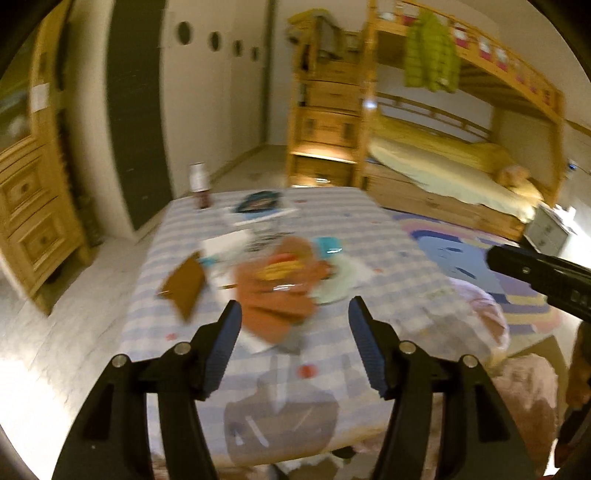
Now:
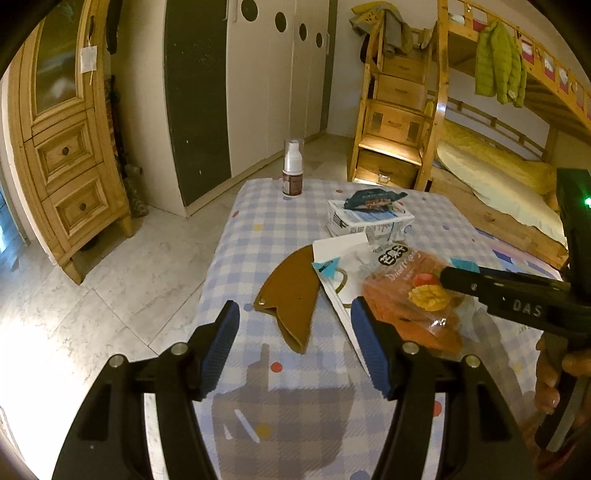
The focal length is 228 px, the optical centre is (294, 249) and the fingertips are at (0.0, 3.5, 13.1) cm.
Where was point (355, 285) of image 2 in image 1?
[232, 271]
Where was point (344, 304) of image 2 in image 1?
[221, 286]
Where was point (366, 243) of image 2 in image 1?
[246, 237]
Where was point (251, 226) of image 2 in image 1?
[166, 238]
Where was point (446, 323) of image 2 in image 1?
[289, 290]
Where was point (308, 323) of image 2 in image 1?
[192, 303]
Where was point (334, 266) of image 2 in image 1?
[214, 258]
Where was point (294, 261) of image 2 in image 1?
[190, 260]
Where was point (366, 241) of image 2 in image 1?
[246, 236]
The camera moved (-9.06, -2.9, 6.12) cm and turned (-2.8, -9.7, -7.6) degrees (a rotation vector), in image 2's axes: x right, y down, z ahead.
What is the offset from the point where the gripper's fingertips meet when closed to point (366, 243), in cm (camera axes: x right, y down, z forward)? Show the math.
Match in image 1: (246, 237)
Lens distortion: small
With the camera's turn undone = (246, 237) rotated by (2.8, 9.7, 7.6) degrees = (288, 223)
Shift in x = 288 - 366 = -78 px
Pixels from centre = 288 - 294 = -6 px
Depth = (focal length * move right - pixels from centre * move ahead) / shift = (228 * (-9.06) - (-6) * 6.12) / (-78) = (-2065.68 - (-36.72)) / (-78) = -2028.96 / (-78) = 26.0 cm
Right of the camera ≈ 8.4 cm
Down from the camera ≈ -0.8 cm
Offset = (right, down, depth) - fingertips = (8.4, -0.8, 26.0) - (0.0, 3.5, 13.1) = (8.4, -4.3, 12.9) cm
If I closed now, would that point be between the fingertips? no
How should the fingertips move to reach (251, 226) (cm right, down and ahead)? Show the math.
Match in image 1: (166, 238)
Lens distortion: too large to triangulate
Depth ≈ 31.1 cm
Right of the camera ≈ -6.0 cm
Down from the camera ≈ -3.3 cm
Offset = (right, down, depth) - fingertips = (-6.0, -3.3, 31.1) - (0.0, 3.5, 13.1) = (-6.0, -6.8, 18.0) cm
If I closed now, would that point be between the fingertips? no
